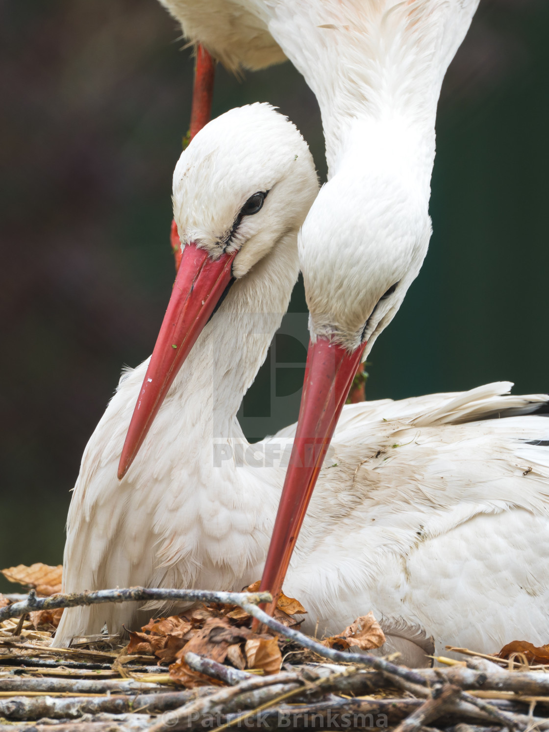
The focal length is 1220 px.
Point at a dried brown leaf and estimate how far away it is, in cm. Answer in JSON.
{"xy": [214, 639], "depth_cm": 79.3}
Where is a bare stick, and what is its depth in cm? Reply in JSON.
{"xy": [333, 652], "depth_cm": 72.9}
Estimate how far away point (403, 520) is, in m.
0.91
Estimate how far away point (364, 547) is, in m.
0.90
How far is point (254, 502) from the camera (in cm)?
91.5
